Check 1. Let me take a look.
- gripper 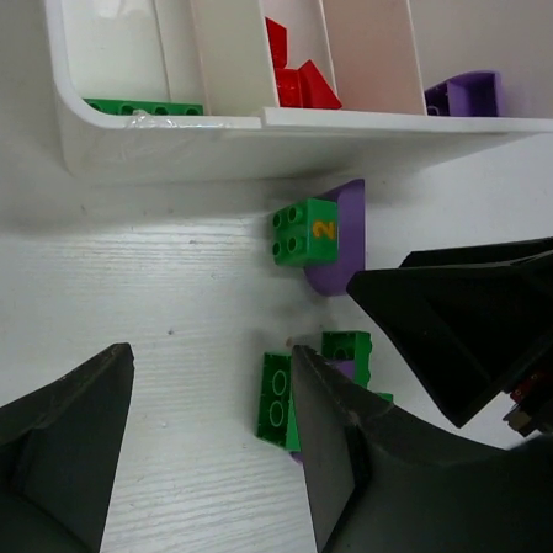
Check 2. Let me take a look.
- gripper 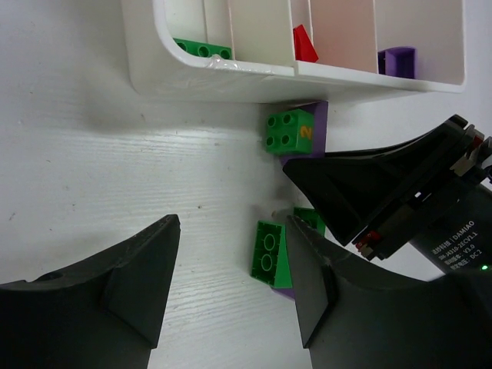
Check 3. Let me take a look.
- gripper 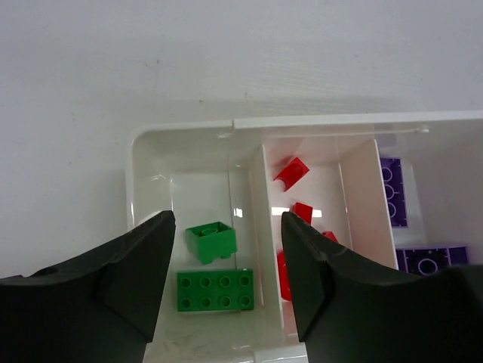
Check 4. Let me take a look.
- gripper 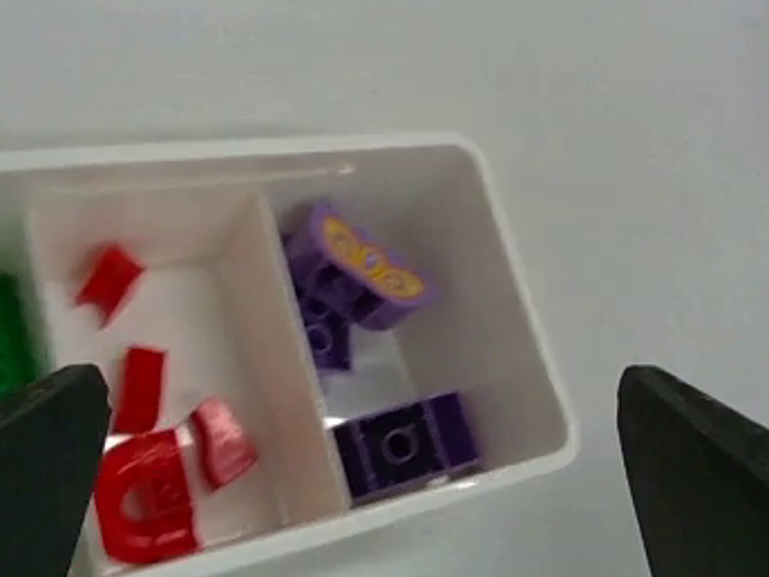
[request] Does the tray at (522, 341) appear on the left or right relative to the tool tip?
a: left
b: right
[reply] b
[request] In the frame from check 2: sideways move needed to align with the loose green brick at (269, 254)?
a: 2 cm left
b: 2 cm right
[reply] b
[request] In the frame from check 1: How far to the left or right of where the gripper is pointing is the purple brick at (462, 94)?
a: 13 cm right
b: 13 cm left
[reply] a
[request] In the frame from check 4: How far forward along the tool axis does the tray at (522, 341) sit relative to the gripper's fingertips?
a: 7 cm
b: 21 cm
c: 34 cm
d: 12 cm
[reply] d
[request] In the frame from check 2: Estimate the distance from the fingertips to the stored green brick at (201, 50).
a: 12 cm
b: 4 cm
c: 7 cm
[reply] a
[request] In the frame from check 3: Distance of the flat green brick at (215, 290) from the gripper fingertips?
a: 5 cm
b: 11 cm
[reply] b
